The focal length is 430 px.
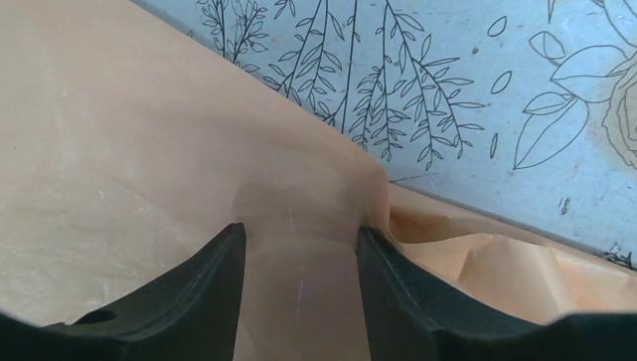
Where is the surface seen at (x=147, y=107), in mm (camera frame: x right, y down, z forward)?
(-64, -27, 158)

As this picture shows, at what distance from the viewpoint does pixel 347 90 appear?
0.14 metres

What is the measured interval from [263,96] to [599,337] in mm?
125

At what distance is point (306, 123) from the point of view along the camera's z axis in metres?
0.14

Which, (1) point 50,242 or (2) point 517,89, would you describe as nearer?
(2) point 517,89

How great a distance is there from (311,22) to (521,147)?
0.244ft

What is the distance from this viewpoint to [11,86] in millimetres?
173

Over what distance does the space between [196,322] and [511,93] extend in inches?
4.11

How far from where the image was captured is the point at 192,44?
146 millimetres

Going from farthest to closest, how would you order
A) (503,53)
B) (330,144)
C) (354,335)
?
(354,335)
(330,144)
(503,53)

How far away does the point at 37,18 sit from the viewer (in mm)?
163

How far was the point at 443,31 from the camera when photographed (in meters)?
0.12

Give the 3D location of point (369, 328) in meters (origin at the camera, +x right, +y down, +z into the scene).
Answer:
(0.015, 0.043, 0.125)

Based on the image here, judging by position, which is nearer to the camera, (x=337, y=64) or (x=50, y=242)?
(x=337, y=64)

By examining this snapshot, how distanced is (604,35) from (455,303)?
86 millimetres

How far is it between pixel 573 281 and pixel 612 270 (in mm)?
11

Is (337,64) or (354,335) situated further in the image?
(354,335)

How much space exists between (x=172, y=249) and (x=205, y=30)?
8.4cm

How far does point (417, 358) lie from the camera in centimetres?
7.1

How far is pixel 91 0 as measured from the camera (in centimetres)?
15.2

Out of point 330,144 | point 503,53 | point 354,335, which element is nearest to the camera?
point 503,53

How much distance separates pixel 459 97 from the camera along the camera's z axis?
129 millimetres

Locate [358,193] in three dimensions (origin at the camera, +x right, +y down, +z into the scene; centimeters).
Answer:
(1.3, 0.4, 14.2)
